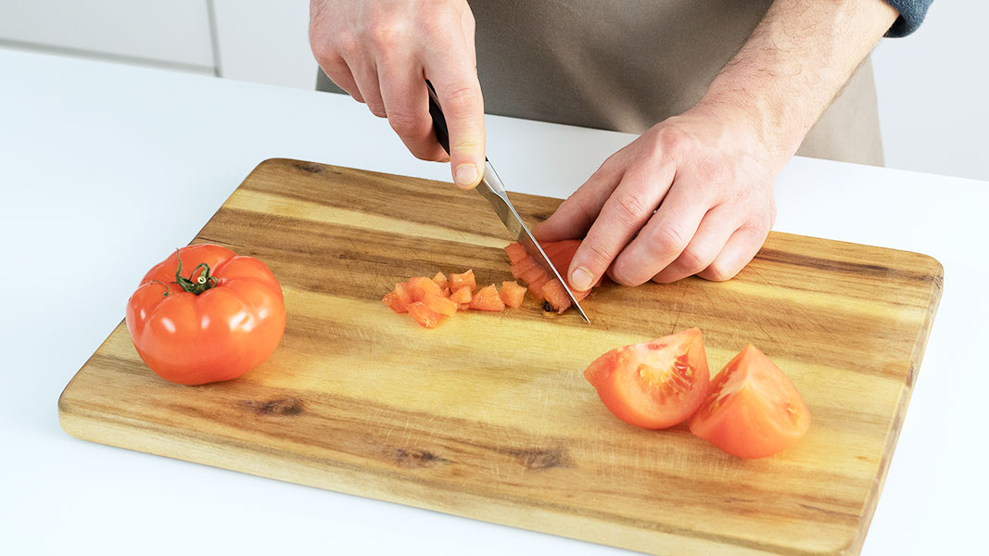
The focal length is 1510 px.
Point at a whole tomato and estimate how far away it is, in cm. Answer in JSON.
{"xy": [206, 315], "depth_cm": 79.9}
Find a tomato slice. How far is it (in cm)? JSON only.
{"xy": [652, 380], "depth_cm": 78.7}
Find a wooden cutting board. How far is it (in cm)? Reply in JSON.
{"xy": [527, 379], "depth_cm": 82.9}
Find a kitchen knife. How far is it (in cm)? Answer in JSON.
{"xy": [501, 203], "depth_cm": 89.7}
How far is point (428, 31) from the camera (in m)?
0.858
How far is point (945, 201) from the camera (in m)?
1.011
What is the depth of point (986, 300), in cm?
91.4
